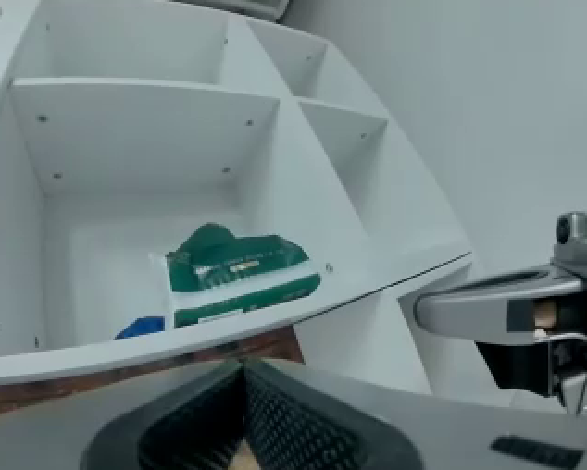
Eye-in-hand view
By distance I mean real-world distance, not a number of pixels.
Input: Distance from the spot at pixel (317,173) to the spot at pixel (376,117)?
Output: About 27.0 centimeters.
Input: distance the spot at pixel (497,228) and the spot at pixel (2,165)
Output: About 103.8 centimeters.
Input: Distance of the spot at pixel (78,259) from the lens?
Output: About 36.4 centimeters.
Input: Quick one: how much further out is the spot at pixel (254,0) than the spot at pixel (2,165)?
Output: About 80.0 centimeters.
Input: How far does the spot at pixel (78,259) sit from the spot at pixel (254,0)?
Output: About 125.4 centimeters.
